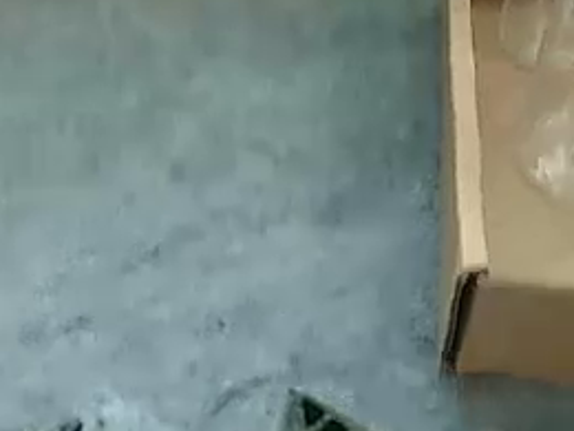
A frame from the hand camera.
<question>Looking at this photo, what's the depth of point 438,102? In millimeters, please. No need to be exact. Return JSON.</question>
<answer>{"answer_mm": 311}</answer>
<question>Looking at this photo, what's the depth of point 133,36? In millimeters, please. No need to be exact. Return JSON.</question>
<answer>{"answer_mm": 336}</answer>
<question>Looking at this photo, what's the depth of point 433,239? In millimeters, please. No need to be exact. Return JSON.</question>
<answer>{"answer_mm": 276}</answer>
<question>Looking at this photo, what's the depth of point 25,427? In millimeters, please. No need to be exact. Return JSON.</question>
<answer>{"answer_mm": 238}</answer>
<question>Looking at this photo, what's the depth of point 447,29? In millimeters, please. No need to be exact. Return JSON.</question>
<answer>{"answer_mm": 289}</answer>
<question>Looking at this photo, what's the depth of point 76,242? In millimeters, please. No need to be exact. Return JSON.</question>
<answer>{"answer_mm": 277}</answer>
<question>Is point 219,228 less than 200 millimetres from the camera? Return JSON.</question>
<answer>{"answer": false}</answer>
